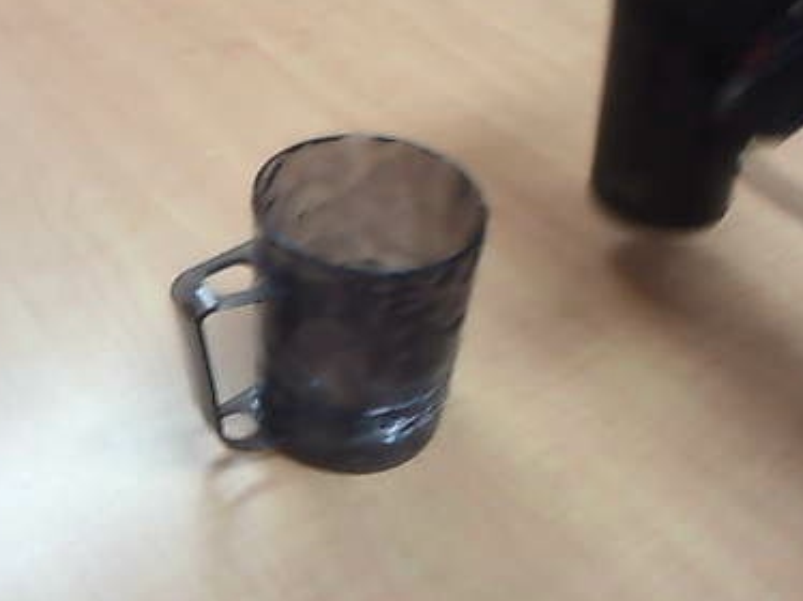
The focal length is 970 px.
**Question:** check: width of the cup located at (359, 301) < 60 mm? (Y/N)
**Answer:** N

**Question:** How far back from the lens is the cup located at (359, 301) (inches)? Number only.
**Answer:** 11.5

